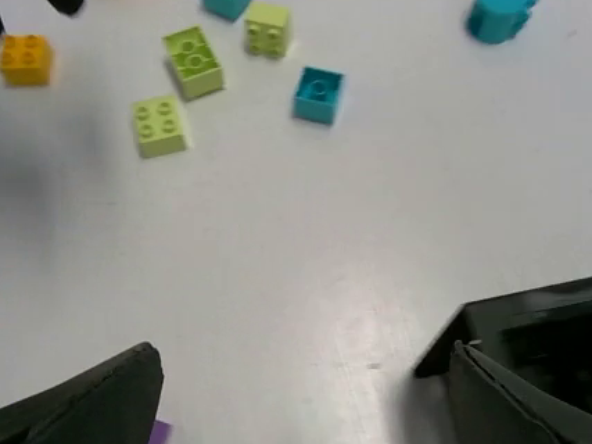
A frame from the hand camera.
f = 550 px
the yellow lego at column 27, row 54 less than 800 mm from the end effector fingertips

yes

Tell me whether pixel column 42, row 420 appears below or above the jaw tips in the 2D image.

below

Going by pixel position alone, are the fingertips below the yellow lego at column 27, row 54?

yes

